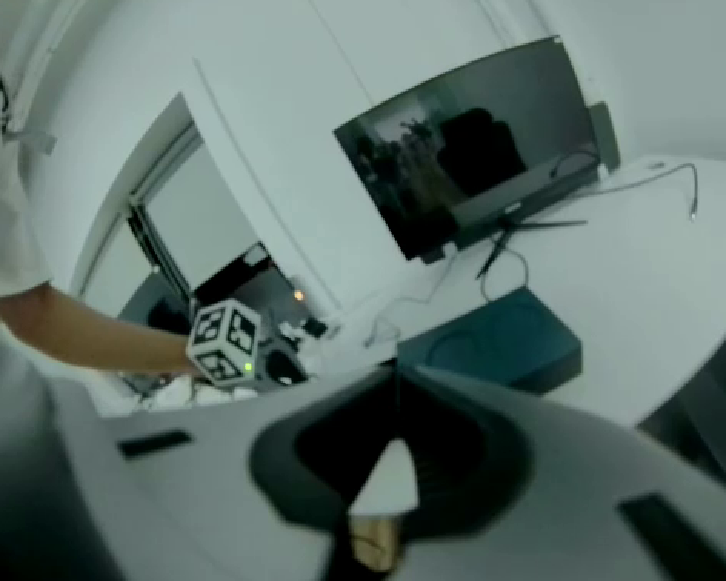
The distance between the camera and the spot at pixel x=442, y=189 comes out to nineteen inches.
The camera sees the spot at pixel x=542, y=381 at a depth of nine inches.
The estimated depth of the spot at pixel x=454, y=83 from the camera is thirteen inches.
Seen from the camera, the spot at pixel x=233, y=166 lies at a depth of twenty-seven inches.
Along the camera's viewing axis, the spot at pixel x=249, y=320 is twelve inches out.
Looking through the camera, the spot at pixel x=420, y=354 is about fourteen inches away.
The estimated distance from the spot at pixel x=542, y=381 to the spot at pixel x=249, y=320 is fifteen inches.
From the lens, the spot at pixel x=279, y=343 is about fifteen inches away.
